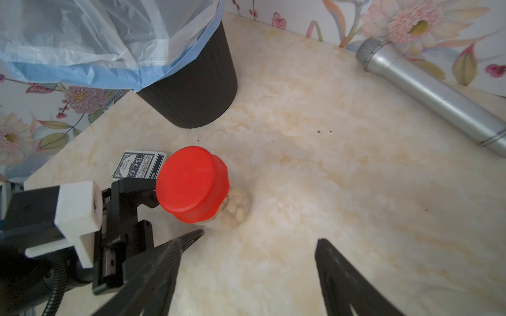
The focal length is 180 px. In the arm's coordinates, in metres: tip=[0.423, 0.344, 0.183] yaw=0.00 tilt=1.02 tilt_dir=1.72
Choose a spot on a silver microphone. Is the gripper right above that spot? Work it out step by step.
Silver microphone: at (432, 93)
Spot straight below the gripper: (277, 259)
Gap right in the image ≈ 0.240 m
Gap up in the image ≈ 0.191 m
Image right, in the arm's axes = (cos(yaw), sin(yaw)) = (cos(0.00), sin(0.00)) = (1.000, 0.000)
Image up, in the arm's axes = (-sin(yaw), cos(yaw)) = (0.000, 1.000)
Move = gap right × image right + gap up × image up = 0.240 × (1.000, 0.000) + 0.191 × (0.000, 1.000) = (0.240, 0.191) m
Goal = tip + move = (0.423, 0.344) + (0.240, 0.191) = (0.663, 0.535) m
Distance to move = √(0.240² + 0.191²) = 0.307 m
Lined up (within 0.02 m)? 0.307 ≥ 0.02, so no
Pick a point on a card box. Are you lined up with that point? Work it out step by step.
Card box: at (139, 163)
Spot straight below the gripper: (277, 259)
Gap right in the image ≈ -0.256 m
Gap up in the image ≈ 0.153 m
Image right, in the arm's axes = (cos(yaw), sin(yaw)) = (cos(0.00), sin(0.00)) = (1.000, 0.000)
Image up, in the arm's axes = (-sin(yaw), cos(yaw)) = (0.000, 1.000)
Move = gap right × image right + gap up × image up = -0.256 × (1.000, 0.000) + 0.153 × (0.000, 1.000) = (-0.256, 0.153) m
Goal = tip + move = (0.423, 0.344) + (-0.256, 0.153) = (0.167, 0.497) m
Distance to move = √((-0.256)² + 0.153²) = 0.298 m
Lined up (within 0.02 m)? 0.298 ≥ 0.02, so no
